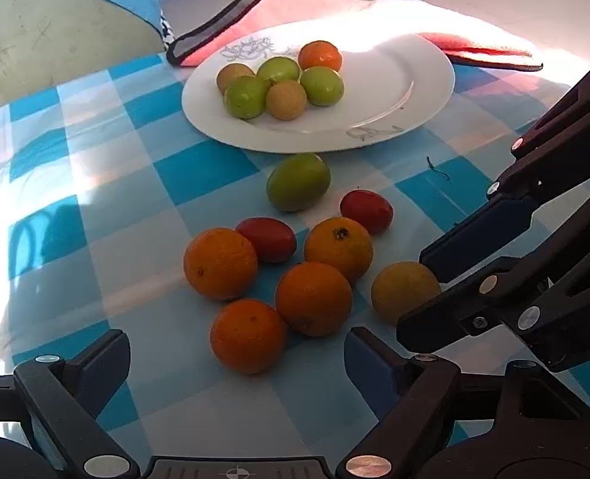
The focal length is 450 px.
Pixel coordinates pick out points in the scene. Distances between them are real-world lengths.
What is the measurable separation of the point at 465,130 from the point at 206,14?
54.76 inches

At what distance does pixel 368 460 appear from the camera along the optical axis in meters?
0.063

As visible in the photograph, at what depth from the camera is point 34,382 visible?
81 mm

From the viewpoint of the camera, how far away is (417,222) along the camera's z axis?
9.03 inches

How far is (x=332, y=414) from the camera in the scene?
168 millimetres

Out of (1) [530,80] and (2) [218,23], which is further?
(2) [218,23]

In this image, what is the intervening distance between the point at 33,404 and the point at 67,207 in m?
0.226

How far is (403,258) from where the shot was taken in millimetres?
214

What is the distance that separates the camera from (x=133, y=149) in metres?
0.306

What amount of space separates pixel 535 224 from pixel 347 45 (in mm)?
227

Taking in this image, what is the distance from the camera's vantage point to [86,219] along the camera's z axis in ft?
0.841

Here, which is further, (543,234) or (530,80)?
(530,80)

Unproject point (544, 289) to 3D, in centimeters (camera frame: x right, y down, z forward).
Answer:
(7.1, 1.4, 11.1)

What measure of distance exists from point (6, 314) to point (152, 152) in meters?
0.151

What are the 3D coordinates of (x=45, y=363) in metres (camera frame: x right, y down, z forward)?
(-0.056, 0.029, 0.088)

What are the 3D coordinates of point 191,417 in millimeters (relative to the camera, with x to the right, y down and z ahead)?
(-41, 74, 170)

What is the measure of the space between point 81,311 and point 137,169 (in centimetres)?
11.7

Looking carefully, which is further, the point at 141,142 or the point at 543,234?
the point at 141,142

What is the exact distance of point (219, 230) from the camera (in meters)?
0.202

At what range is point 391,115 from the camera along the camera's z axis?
0.276 meters

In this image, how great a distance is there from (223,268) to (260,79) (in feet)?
0.525

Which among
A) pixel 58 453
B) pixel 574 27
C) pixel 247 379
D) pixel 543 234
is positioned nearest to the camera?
pixel 58 453

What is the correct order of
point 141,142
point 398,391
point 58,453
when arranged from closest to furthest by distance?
1. point 58,453
2. point 398,391
3. point 141,142
